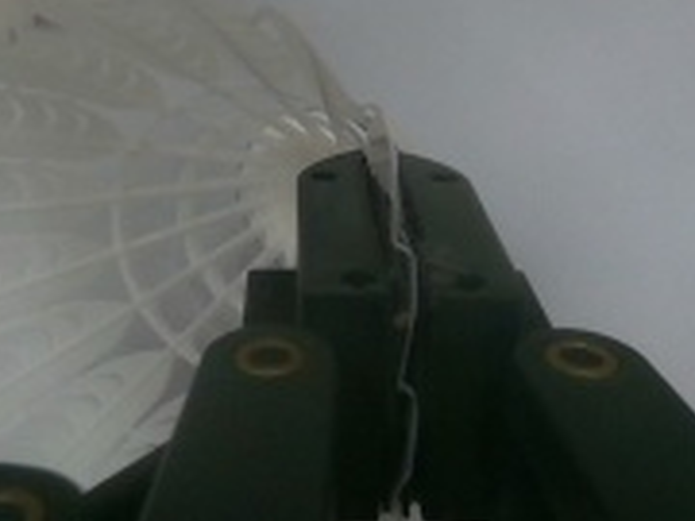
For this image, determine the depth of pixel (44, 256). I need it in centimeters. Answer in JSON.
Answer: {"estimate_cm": 14}
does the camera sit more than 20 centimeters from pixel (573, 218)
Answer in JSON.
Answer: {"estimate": false}
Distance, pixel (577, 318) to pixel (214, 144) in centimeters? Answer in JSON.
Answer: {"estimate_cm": 8}
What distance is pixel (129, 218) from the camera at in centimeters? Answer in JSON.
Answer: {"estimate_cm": 14}
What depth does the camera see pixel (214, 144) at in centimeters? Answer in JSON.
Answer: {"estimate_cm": 15}
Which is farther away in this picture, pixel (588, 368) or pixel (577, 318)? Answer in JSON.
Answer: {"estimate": "pixel (577, 318)"}
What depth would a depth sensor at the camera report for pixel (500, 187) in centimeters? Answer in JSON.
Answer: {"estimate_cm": 17}
